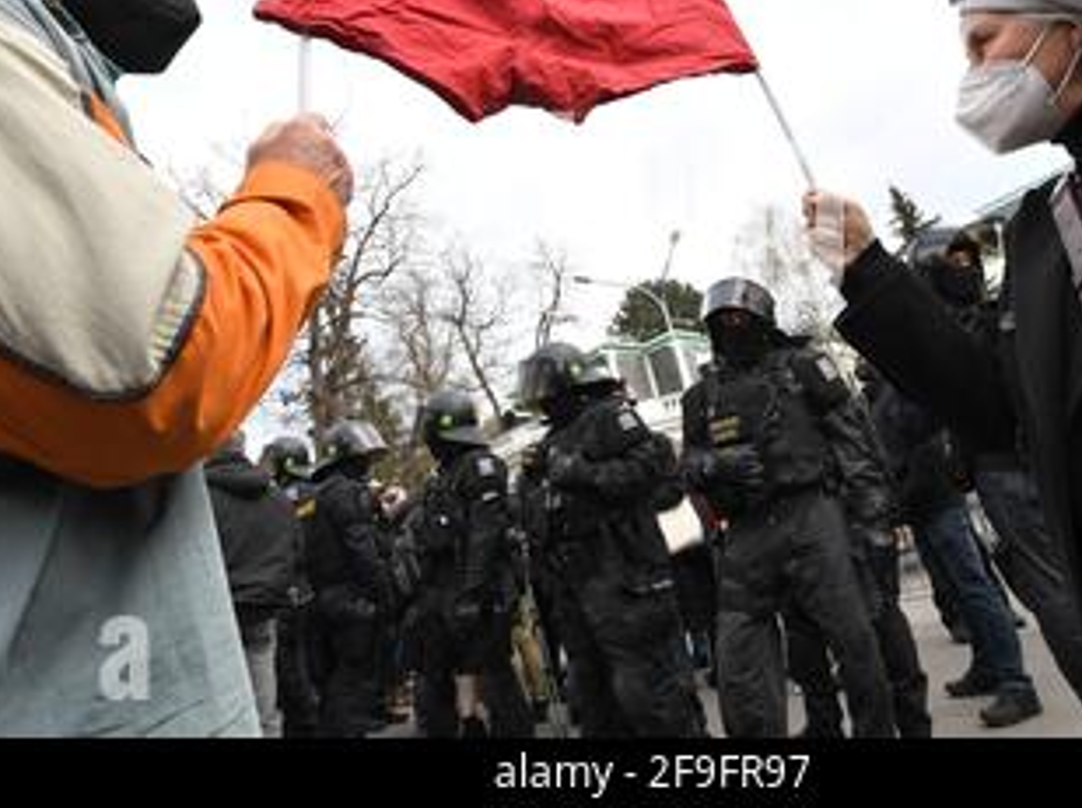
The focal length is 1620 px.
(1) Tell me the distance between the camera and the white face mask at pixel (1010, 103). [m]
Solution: The camera is 1.73 m from the white face mask at pixel (1010, 103).
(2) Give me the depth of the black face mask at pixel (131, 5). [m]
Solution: Its depth is about 1.34 m.
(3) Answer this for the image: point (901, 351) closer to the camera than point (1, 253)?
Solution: No
